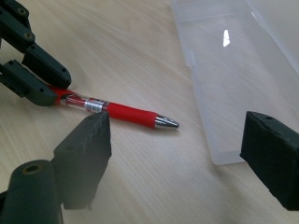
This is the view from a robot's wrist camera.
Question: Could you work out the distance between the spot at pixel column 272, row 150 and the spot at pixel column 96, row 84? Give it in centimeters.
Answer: approx. 14.9 centimeters

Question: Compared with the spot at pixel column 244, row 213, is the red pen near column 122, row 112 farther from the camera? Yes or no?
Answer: yes

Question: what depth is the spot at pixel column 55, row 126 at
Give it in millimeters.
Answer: approx. 162 millimeters

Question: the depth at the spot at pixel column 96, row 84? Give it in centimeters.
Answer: approx. 18.4 centimeters

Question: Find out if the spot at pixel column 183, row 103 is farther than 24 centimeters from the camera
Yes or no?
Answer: no

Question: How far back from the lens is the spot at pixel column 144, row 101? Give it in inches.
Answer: approx. 6.5 inches

